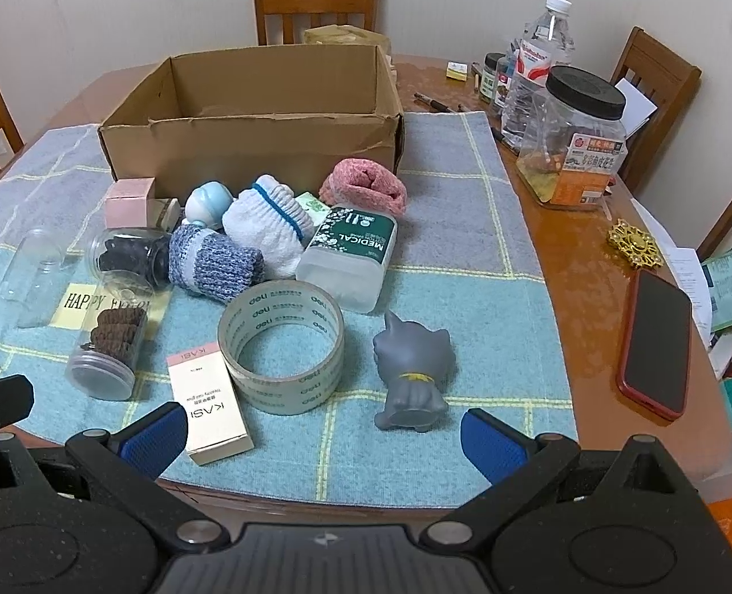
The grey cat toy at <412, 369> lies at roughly 10.5 inches from the camera.
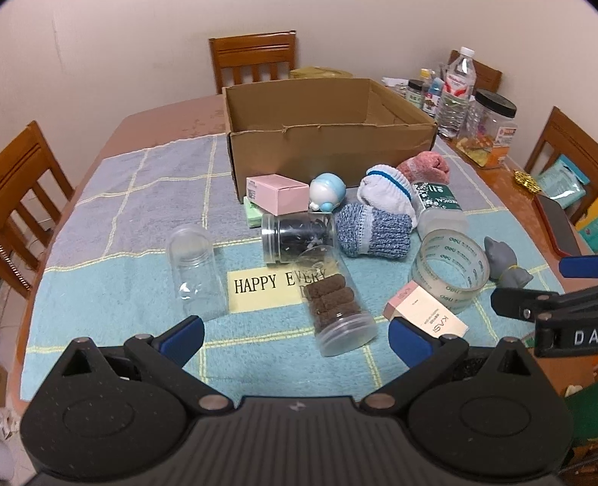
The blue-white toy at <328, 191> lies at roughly 13.5 inches from the camera.
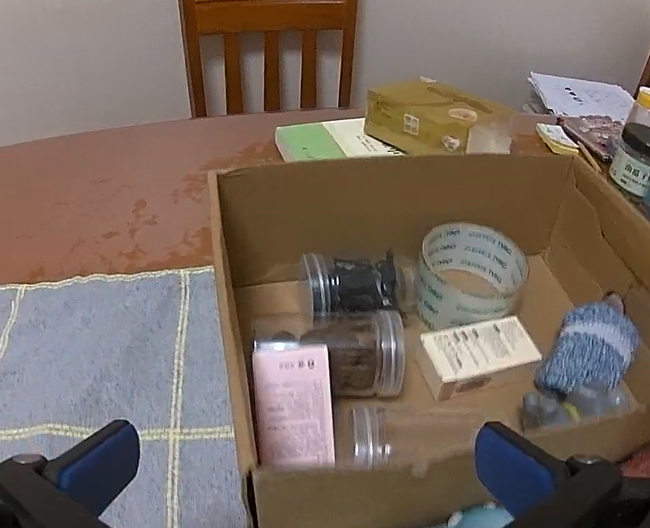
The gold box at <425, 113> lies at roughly 19.4 inches from the camera.
